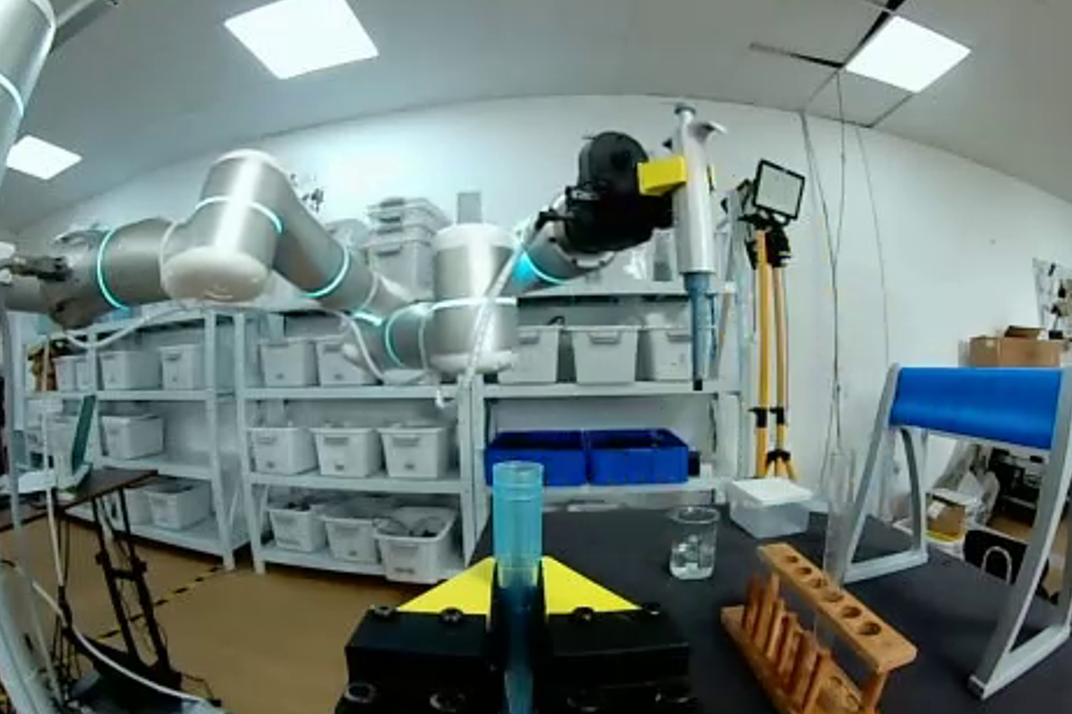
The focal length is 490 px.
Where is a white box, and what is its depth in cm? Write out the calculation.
Pixel: (601, 347)
Endpoints: (575, 354), (635, 354)
Span in pixels = 635 − 575 = 60 px
Physical span ≈ 24.4 cm
Depth = focal length × physical span / span in pixels = 490 × 24.4 / 60 = 199.3 cm
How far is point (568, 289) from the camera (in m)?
2.002
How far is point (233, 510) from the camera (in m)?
2.330
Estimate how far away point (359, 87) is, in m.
2.300
